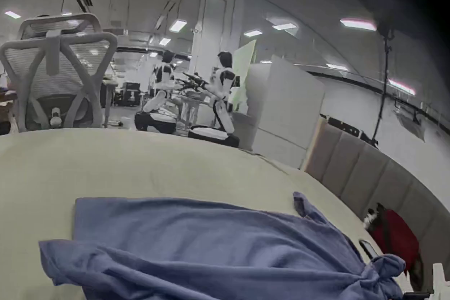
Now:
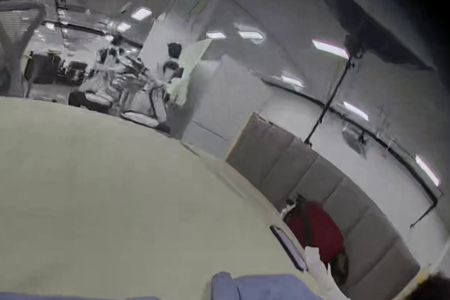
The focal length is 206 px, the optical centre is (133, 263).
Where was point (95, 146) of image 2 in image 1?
[215, 182]
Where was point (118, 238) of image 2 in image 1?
hidden
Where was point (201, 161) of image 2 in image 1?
[289, 179]
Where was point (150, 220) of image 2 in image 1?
hidden
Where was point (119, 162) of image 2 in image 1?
[241, 198]
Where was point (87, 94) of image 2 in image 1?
[152, 114]
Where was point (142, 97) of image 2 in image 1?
[206, 110]
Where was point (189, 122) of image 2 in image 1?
[256, 130]
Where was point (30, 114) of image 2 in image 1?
[136, 148]
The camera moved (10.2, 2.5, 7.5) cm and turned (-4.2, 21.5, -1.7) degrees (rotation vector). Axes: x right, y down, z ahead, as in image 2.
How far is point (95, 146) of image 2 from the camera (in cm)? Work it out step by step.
Same point in image 1: (215, 182)
Lens distortion: too large to triangulate
Depth by eye ≈ 36.7 cm
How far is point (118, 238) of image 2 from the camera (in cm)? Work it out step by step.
Same point in image 1: hidden, so can't triangulate
Depth by eye ≈ 20.5 cm
